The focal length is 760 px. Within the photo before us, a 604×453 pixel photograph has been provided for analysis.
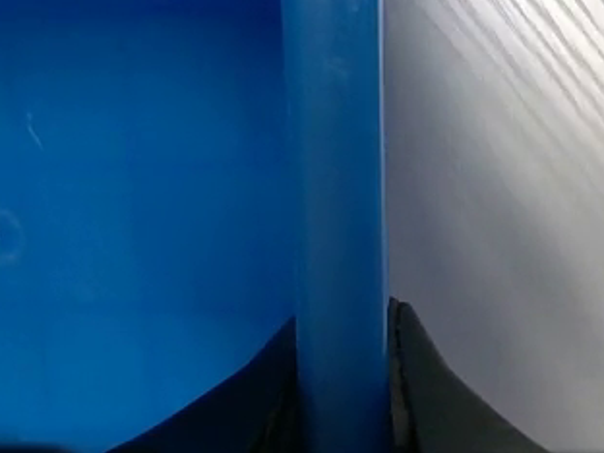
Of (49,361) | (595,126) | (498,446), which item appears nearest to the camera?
(498,446)

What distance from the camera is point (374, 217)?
94 millimetres

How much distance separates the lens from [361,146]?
0.090m

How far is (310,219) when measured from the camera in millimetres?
94

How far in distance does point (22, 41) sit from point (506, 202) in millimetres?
134

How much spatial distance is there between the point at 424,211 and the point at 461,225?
10mm

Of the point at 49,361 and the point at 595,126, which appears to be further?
the point at 49,361

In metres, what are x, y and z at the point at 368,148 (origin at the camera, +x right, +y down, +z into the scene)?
(0.008, -0.009, 0.091)

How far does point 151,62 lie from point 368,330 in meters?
0.128

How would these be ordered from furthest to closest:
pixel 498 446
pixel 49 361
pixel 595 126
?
pixel 49 361, pixel 595 126, pixel 498 446

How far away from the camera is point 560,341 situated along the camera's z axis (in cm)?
20.0

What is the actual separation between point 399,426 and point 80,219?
0.150 m

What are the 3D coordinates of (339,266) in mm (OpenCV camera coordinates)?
(5, 5, 95)

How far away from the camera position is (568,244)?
19.4 centimetres

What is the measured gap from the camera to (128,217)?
215mm

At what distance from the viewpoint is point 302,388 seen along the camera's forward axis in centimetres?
10.0

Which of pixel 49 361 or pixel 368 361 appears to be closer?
pixel 368 361

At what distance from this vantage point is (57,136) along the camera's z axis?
0.212 m

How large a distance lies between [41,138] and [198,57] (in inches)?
1.95

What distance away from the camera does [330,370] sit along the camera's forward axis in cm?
9.9

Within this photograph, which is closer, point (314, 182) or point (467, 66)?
point (314, 182)

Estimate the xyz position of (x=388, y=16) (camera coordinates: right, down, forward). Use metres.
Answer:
(0.022, -0.053, 0.190)

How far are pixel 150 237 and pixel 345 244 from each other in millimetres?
130
